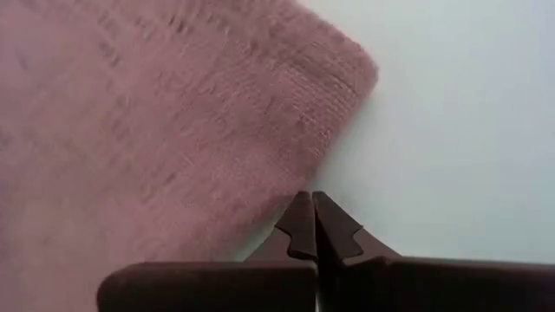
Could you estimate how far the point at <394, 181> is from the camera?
13.3 cm

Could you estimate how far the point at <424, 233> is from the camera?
12.5 cm

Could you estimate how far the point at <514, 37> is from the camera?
14.2 cm

